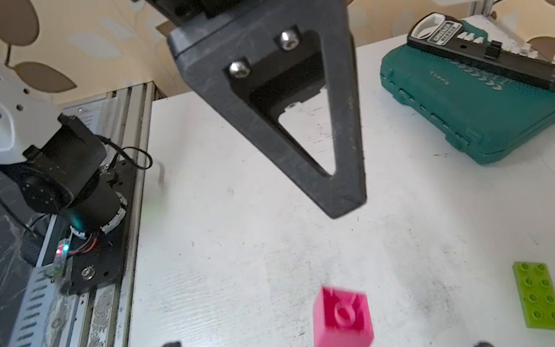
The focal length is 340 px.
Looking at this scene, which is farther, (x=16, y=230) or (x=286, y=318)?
(x=16, y=230)

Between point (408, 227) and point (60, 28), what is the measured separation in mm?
700

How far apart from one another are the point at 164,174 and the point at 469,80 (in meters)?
0.49

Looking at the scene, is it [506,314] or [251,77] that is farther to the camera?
[506,314]

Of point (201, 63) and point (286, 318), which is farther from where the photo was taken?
point (286, 318)

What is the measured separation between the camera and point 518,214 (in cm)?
37.5

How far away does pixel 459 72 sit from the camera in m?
0.49

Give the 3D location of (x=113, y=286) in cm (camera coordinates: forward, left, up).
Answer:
(44.9, 19.8, -13.1)

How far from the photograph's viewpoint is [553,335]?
29.1cm

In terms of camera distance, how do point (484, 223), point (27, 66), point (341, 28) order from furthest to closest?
point (27, 66)
point (484, 223)
point (341, 28)

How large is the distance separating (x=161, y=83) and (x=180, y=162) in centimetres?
28.2

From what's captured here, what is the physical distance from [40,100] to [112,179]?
0.17m

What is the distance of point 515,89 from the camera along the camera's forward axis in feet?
1.45

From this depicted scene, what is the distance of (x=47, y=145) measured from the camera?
1.384ft

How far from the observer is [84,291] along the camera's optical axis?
0.45 metres

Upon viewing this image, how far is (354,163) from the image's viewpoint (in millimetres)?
129

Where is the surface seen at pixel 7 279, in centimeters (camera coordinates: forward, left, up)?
(49.0, 34.3, -12.8)

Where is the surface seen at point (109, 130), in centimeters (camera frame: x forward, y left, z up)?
(67.5, 30.3, 7.4)

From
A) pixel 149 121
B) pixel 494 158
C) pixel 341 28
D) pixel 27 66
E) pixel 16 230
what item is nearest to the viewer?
pixel 341 28

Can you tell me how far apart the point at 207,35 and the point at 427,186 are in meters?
0.38

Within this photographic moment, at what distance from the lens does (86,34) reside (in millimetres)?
695

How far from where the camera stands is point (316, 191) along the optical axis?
13.7 centimetres

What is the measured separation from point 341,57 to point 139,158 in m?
0.55
